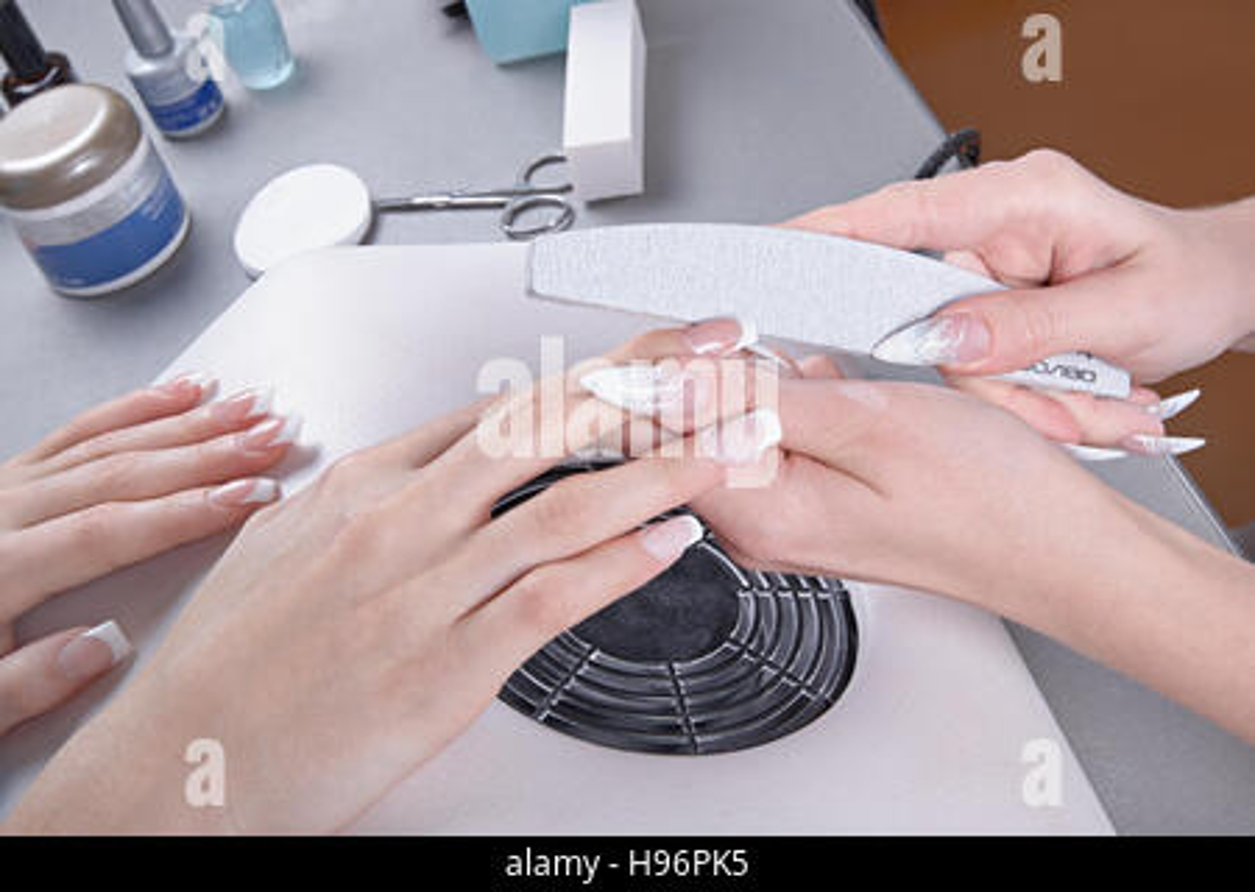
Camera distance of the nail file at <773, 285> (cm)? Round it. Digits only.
41
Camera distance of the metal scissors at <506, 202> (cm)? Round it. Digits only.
57
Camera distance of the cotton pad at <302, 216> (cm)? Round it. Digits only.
58
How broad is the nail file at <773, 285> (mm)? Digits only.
29
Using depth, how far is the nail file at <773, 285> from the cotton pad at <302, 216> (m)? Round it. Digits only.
0.24
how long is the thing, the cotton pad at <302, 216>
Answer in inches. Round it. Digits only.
2
